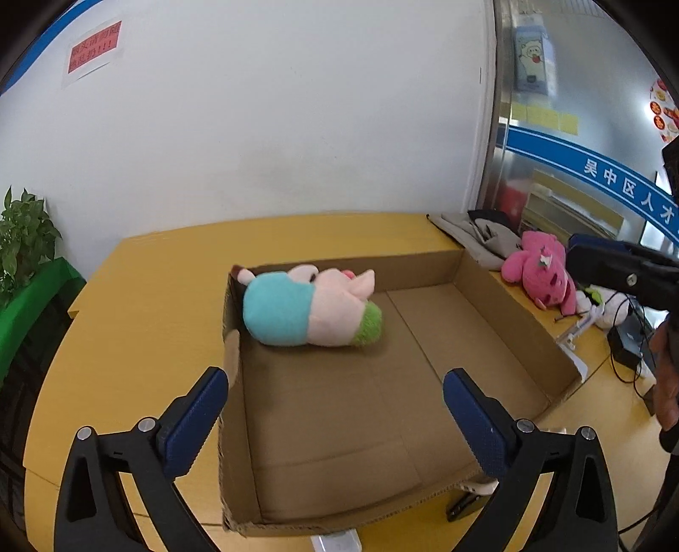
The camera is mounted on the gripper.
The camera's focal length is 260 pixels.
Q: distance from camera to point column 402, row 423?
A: Around 10.6 inches.
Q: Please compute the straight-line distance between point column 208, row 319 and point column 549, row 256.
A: Around 27.6 inches.
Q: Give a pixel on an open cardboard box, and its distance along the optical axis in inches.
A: column 509, row 306, 14.1 inches
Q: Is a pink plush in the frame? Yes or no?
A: Yes.
